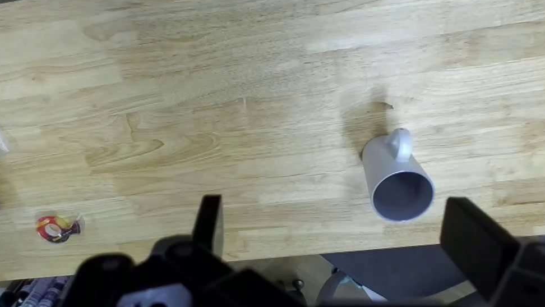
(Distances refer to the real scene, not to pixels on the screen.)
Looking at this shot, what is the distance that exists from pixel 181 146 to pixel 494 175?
51.9cm

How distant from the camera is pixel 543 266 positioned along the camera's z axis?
0.111 metres

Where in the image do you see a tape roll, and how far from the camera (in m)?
(55, 229), 0.755 m

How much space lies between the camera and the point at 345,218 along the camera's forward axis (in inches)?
29.08

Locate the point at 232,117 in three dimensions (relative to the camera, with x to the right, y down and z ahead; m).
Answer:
(-0.064, -0.058, 0.654)

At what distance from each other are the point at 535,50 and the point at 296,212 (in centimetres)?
43.5

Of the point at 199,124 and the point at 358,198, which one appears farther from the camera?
the point at 358,198

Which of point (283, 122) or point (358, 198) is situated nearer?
point (283, 122)

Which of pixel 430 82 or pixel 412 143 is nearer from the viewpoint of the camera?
pixel 430 82

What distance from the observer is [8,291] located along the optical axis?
1713mm

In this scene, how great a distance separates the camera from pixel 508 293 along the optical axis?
0.300 feet

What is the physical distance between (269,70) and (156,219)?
351mm

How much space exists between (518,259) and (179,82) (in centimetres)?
57.6

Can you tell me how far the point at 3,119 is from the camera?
0.669 m

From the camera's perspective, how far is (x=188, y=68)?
621 mm

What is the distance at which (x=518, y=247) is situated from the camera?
125 mm

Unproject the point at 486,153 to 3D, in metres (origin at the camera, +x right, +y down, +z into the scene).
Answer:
(0.341, 0.000, 0.671)

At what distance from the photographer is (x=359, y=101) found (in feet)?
2.089
